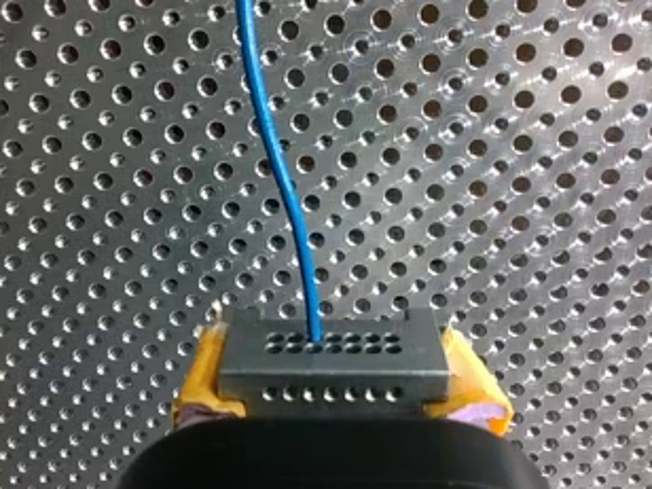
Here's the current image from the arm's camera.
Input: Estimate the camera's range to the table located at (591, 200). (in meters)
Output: 0.307
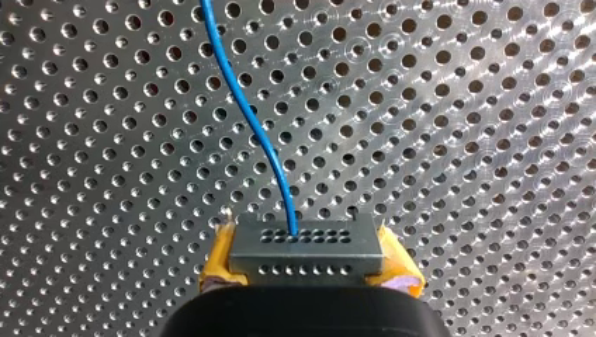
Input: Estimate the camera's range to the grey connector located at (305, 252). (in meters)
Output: 0.114
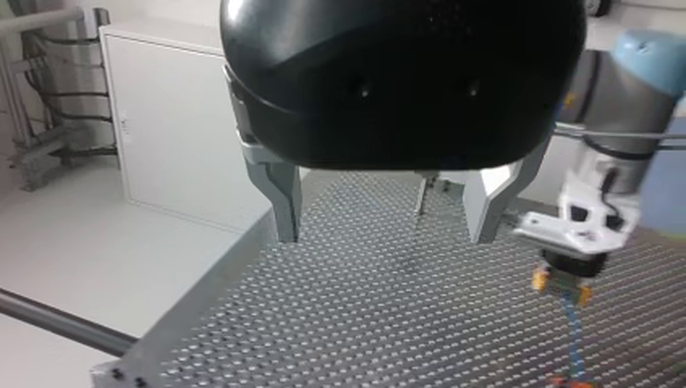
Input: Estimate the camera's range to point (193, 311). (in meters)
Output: 0.649
